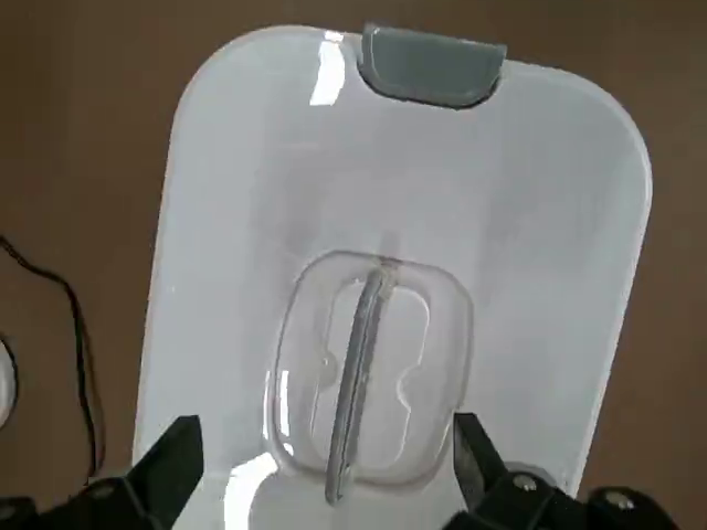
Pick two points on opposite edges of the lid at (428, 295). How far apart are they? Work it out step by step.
Real size ≈ 23.6 cm
Opposite edges: (154, 264), (621, 317)
Size in pixels = √((621 - 154)² + (317 - 264)²) = 470 px
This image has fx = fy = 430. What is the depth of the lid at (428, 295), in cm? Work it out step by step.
Distance = focal length · real size / size in pixels = 430 · 23.6 / 470 = 21.6 cm
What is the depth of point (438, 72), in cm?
19.5
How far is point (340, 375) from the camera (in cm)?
22.1
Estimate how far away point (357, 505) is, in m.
0.230
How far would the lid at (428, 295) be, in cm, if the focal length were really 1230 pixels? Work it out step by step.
Distance = focal length · real size / size in pixels = 1230 · 23.6 / 470 = 61.8 cm
